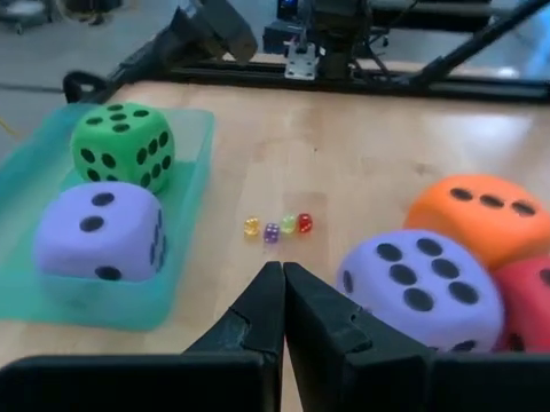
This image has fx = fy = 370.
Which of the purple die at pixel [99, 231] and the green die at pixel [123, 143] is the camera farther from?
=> the green die
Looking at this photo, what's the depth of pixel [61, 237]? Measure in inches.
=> 9.3 in
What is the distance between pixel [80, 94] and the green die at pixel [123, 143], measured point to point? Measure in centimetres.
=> 32.8 cm
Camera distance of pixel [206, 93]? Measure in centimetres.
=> 61.6 cm
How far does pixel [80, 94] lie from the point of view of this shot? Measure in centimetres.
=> 58.4 cm
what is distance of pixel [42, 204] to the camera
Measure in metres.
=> 0.378 m
